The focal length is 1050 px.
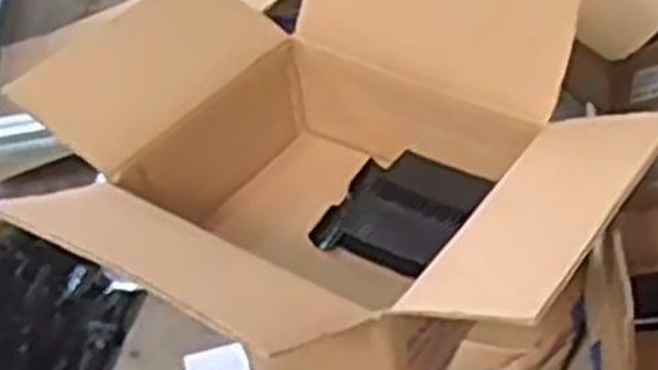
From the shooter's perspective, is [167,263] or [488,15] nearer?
[167,263]

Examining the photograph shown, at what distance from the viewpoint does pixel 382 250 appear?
1013 mm

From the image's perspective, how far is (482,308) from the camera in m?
0.754

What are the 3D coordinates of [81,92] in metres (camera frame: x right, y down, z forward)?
(-0.228, -0.086, 0.993)

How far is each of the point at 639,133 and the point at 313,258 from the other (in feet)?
1.122

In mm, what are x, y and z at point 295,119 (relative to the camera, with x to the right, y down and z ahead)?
(-35, -70, 1141)

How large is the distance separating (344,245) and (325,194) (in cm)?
7.7

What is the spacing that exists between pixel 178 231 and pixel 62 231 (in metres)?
0.086

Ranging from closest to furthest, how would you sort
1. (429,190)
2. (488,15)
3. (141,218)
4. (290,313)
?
(290,313)
(141,218)
(488,15)
(429,190)

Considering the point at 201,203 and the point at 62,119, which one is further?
the point at 201,203

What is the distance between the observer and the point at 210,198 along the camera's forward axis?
3.641 feet

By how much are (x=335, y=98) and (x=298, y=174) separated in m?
0.091

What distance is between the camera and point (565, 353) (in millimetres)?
1000

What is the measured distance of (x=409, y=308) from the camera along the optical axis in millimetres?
797

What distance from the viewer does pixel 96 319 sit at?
117.3 centimetres

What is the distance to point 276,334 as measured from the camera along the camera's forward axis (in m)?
0.734

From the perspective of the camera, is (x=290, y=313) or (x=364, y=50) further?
(x=364, y=50)

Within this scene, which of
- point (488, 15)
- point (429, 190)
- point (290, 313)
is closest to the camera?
point (290, 313)

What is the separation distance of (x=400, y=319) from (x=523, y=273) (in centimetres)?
10.1

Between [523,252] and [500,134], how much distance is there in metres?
0.210

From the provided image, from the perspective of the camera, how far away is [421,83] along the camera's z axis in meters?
1.021

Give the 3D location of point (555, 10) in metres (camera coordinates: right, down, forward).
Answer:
(0.202, -0.155, 0.921)

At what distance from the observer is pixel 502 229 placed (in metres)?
0.836
